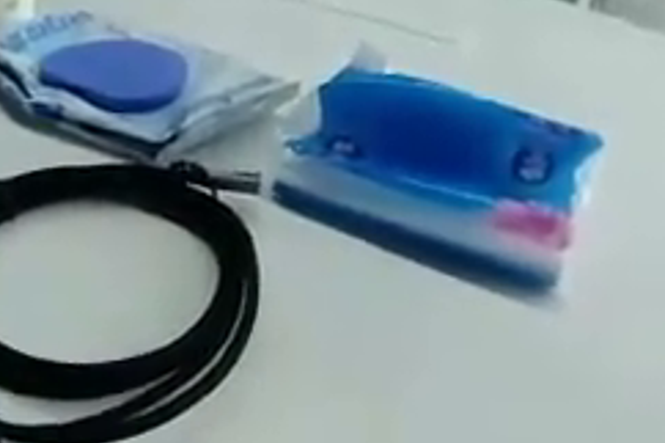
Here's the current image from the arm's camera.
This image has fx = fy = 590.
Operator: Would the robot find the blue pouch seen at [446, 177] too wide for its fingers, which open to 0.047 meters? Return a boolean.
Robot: True
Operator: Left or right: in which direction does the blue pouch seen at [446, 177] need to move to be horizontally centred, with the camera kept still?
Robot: Left.
